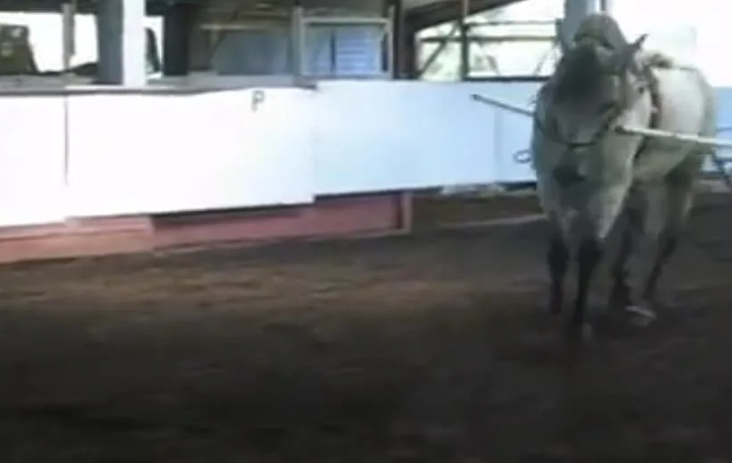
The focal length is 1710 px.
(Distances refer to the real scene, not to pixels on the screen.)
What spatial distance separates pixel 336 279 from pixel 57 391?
385 cm

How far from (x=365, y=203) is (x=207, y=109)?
1.93 m

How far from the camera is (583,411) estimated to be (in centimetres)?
560

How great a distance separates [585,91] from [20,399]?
272 centimetres

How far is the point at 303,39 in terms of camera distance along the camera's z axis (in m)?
19.5

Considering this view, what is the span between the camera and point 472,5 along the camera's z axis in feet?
85.8

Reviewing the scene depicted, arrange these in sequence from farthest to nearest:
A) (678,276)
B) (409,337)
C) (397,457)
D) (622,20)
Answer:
(622,20)
(678,276)
(409,337)
(397,457)

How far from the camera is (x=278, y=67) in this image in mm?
24101

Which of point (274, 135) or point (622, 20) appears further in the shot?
point (622, 20)

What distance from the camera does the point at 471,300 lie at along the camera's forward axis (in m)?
8.78

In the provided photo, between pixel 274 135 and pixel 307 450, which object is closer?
pixel 307 450

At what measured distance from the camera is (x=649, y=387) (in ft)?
19.8

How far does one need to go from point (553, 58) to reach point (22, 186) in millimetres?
13099

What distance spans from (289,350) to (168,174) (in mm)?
4665

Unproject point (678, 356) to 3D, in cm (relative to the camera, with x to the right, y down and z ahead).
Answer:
(125, 50, 679)

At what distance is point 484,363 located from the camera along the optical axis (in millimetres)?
6626

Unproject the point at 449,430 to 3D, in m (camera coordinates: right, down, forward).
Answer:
(0.26, 0.61, 5.27)

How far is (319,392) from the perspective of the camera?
600cm

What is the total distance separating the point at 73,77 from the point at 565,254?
26.0 ft

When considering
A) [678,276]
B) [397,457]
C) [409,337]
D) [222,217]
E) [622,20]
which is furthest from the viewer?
[622,20]

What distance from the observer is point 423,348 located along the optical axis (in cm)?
702

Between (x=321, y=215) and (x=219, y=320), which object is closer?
(x=219, y=320)

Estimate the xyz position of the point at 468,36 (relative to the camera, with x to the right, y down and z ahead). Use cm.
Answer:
(151, -289, 2522)
